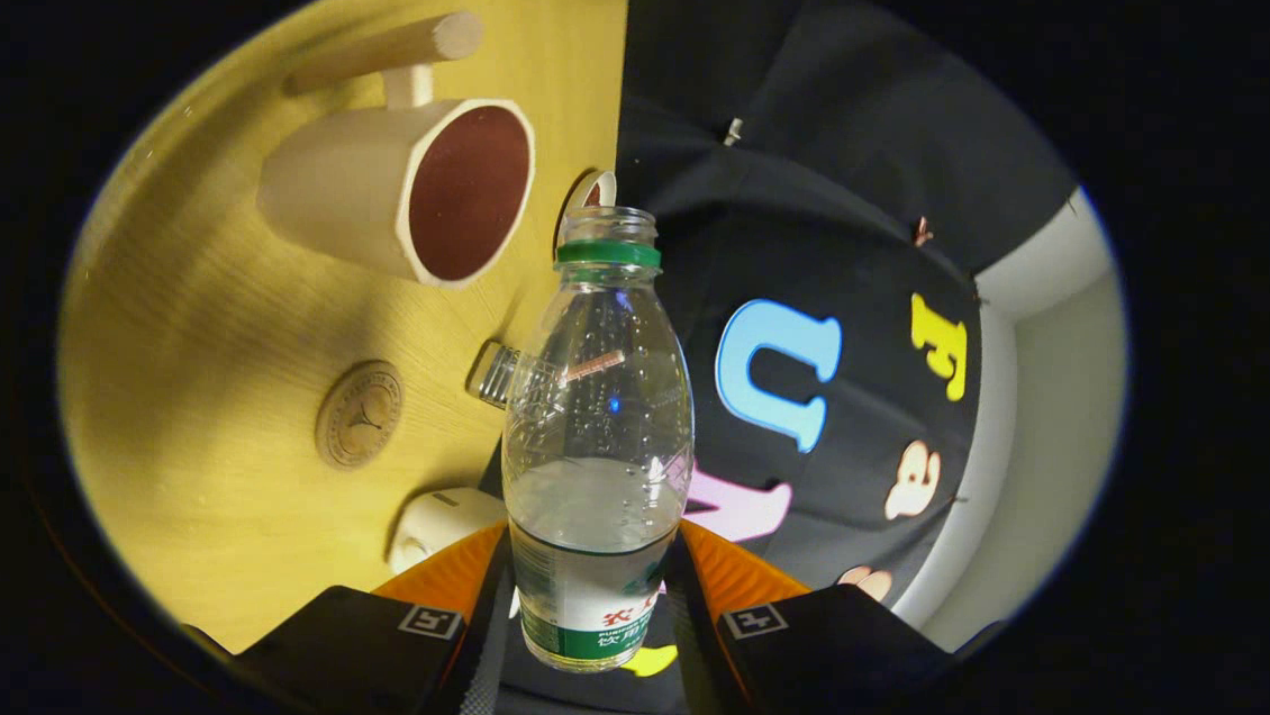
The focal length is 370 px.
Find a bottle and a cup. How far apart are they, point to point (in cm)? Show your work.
Bottle: pixel (598, 450), depth ≈ 9.4 cm
Cup: pixel (398, 180), depth ≈ 6.6 cm
Difference in the image plane ≈ 8.8 cm
Depth difference = 9.4 - 6.6 = 2.8 cm
Distance = √(difference in the image plane² + depth difference²) = √(8.8² + 2.8²) = 9.2 cm
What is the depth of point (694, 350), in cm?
70.2
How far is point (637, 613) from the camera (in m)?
0.106
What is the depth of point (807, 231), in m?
0.787
